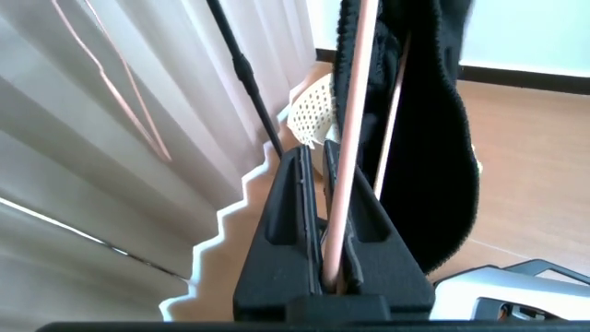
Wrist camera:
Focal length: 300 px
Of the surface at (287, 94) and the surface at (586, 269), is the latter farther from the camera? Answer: No
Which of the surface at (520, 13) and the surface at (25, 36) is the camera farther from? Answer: The surface at (520, 13)
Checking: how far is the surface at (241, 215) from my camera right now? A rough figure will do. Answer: 56 inches
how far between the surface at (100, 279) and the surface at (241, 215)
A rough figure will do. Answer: 24 inches
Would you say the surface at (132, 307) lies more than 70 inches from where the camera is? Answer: No
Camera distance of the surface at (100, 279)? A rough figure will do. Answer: 37 inches
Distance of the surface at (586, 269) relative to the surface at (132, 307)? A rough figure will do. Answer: 61 inches
